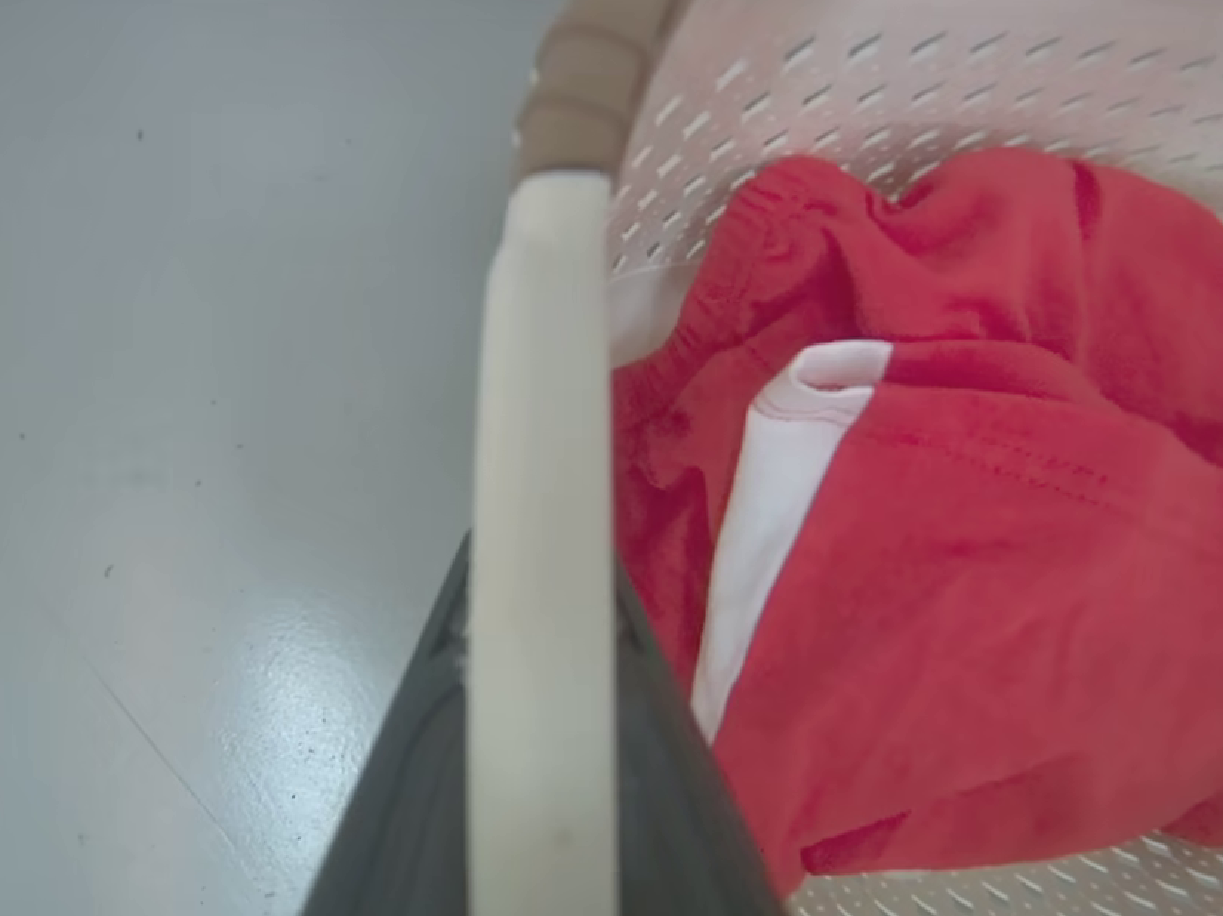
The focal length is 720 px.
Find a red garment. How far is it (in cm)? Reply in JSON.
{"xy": [1068, 570], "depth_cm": 13.3}
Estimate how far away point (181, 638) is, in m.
0.206
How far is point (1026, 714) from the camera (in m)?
0.138
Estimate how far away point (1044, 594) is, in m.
0.134
